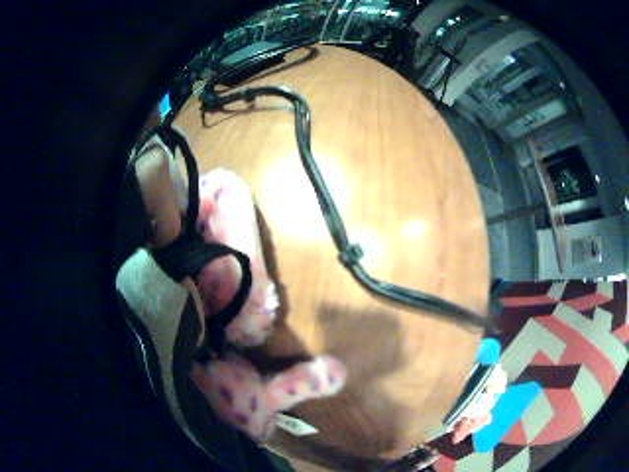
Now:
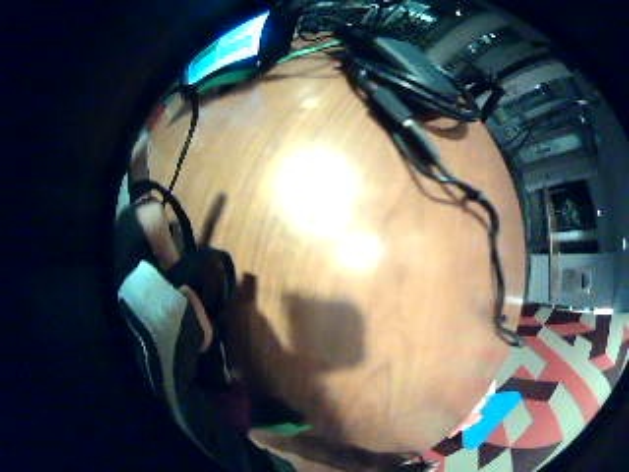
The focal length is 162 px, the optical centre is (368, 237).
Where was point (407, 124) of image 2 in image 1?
moved
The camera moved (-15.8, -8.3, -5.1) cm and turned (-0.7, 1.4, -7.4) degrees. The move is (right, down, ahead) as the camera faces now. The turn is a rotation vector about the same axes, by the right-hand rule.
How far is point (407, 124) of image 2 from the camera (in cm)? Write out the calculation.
In image 1: it moved, so can't triangulate
Depth: about 9.0 cm
